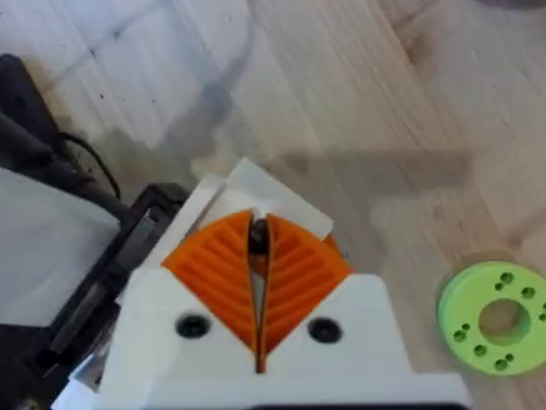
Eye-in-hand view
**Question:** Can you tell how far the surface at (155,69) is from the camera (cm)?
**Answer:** About 38.4 centimeters.

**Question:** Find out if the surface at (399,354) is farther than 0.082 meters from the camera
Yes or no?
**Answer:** yes

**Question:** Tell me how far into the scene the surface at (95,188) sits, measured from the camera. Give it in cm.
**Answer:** Somewhere near 21.2 centimeters.

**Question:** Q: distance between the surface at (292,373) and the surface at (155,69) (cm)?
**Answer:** 33.8 centimeters

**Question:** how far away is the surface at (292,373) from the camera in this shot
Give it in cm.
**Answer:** 10.2 centimeters, roughly.

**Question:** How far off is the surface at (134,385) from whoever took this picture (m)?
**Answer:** The surface at (134,385) sits about 0.098 meters away.

